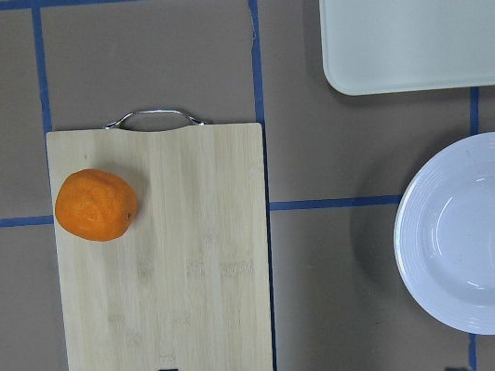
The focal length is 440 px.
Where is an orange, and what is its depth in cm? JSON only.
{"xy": [97, 204], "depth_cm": 42.2}
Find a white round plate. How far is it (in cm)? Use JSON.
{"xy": [481, 239], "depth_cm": 49.7}
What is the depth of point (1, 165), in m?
0.49
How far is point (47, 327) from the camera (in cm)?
51.8
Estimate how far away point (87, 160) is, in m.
0.48
